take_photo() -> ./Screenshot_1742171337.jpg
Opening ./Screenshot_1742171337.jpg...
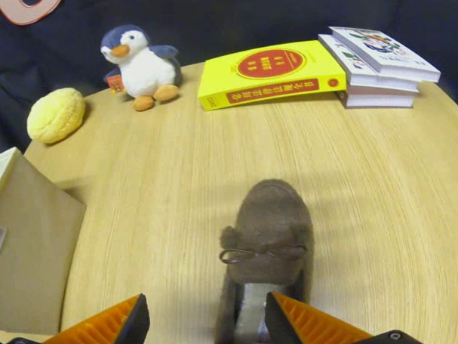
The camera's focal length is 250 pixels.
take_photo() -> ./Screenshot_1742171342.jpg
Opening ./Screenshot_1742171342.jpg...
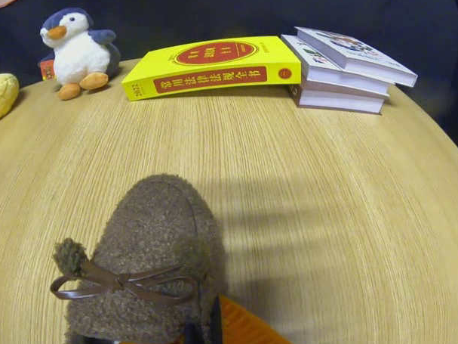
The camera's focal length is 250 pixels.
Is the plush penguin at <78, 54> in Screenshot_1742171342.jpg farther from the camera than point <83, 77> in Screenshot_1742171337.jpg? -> no
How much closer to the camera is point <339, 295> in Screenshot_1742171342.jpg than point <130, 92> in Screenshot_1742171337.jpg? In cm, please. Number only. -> 32.9
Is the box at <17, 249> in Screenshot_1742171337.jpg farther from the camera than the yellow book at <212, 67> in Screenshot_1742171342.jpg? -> no
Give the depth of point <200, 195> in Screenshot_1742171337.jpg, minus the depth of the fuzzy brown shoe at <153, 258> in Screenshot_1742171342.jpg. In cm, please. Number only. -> 22.5
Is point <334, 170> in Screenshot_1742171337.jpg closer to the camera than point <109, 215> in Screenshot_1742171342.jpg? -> no
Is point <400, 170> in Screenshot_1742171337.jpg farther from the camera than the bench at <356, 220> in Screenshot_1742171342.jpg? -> yes
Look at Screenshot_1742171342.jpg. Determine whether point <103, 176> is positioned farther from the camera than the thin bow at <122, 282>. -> yes
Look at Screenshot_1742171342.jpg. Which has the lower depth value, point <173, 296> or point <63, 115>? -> point <173, 296>
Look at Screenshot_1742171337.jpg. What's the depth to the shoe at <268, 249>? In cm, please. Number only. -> 20.4
